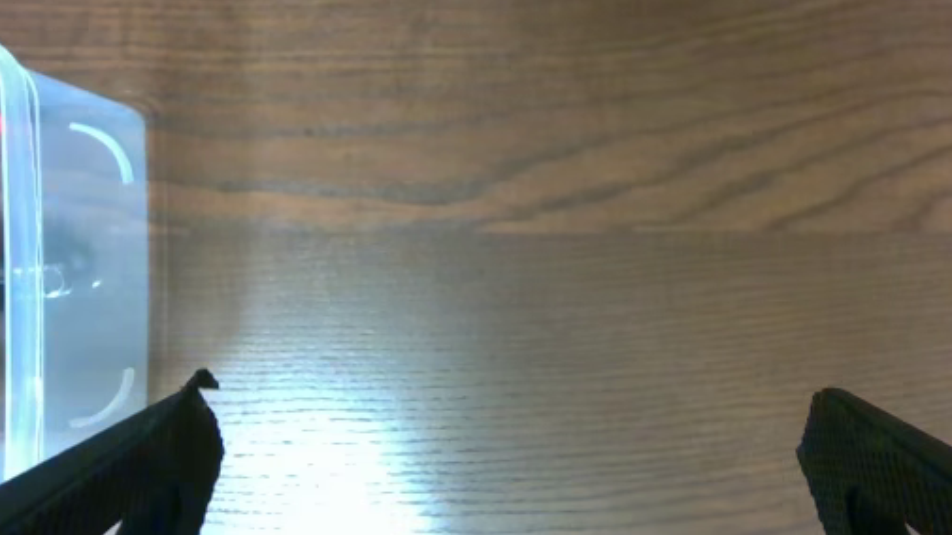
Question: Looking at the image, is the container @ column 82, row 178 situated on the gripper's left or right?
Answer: left

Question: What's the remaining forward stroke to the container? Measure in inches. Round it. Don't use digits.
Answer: eight inches

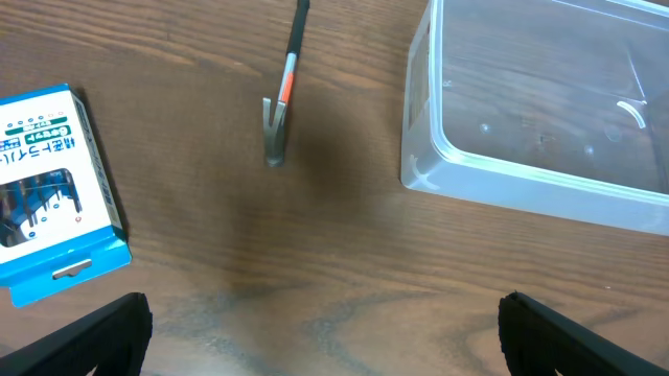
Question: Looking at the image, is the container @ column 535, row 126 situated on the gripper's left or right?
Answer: right

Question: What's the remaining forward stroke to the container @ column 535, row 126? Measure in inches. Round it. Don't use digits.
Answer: eleven inches

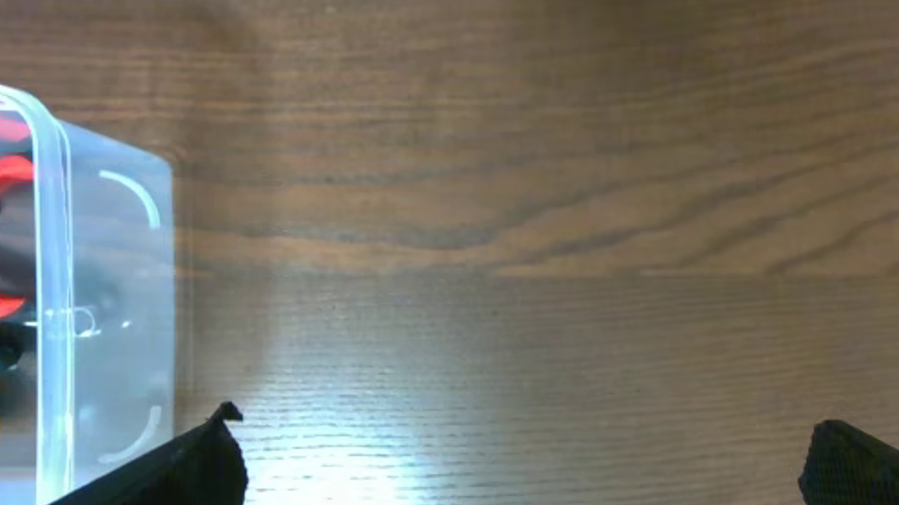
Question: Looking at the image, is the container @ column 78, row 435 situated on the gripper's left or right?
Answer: left

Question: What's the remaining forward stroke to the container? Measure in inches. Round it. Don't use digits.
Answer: four inches

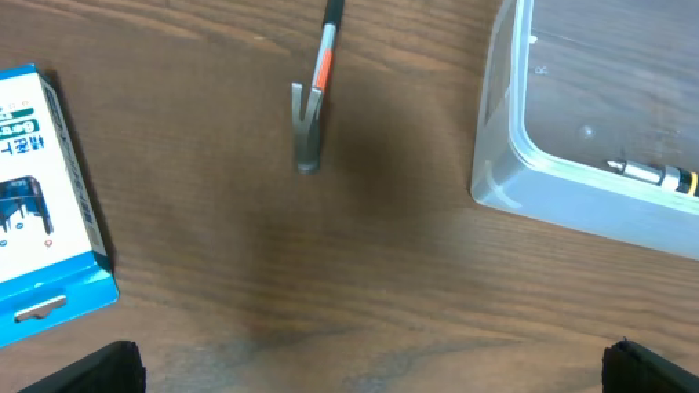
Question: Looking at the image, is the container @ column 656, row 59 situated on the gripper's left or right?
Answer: right

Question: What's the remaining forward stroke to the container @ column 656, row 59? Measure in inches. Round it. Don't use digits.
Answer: twelve inches

